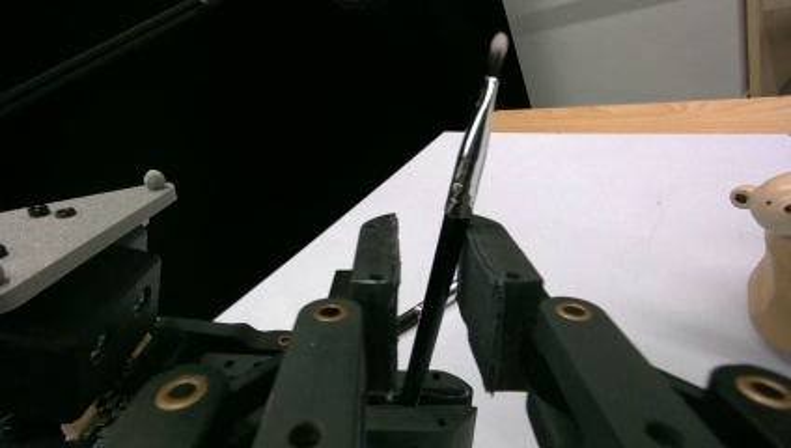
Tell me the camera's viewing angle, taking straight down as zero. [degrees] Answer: 61 deg.
